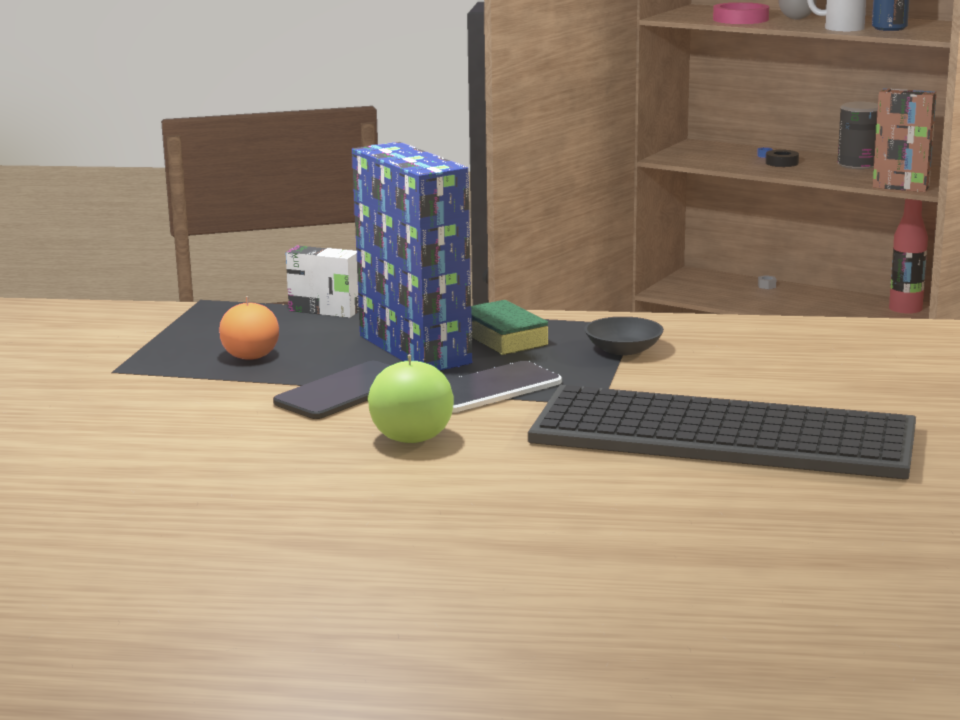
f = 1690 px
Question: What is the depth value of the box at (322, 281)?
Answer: 199 cm

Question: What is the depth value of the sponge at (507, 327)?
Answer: 186 cm

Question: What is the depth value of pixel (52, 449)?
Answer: 164 cm

